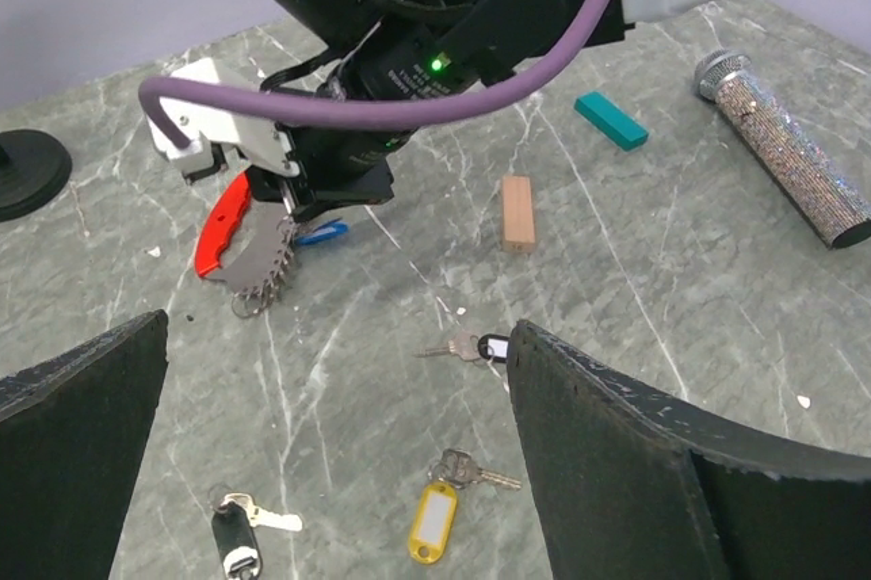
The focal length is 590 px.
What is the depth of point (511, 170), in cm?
54.6
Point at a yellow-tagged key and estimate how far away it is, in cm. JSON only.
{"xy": [439, 498], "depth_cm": 36.7}
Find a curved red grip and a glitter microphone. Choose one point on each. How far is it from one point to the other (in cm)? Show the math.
Curved red grip: at (232, 206), depth ≈ 50.9 cm
Glitter microphone: at (837, 213), depth ≈ 47.0 cm
Difference in the image plane ≈ 49.9 cm
Depth difference = 50.9 - 47.0 = 3.9 cm
Distance = sqrt(difference in the image plane^2 + depth difference^2) = sqrt(49.9^2 + 3.9^2) = 50.1 cm
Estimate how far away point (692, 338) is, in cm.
43.6
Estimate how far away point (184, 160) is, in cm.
29.8
